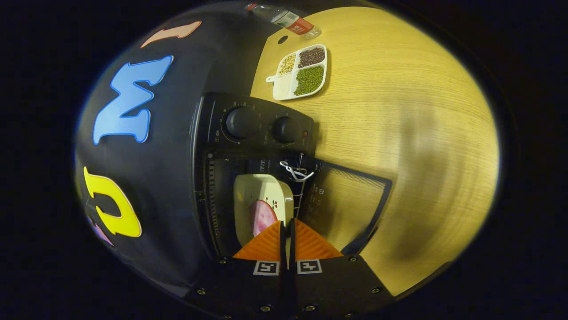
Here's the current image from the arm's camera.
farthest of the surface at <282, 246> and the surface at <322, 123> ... the surface at <322, 123>
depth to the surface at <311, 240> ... 99 mm
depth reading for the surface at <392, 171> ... 146 mm
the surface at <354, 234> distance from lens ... 172 mm
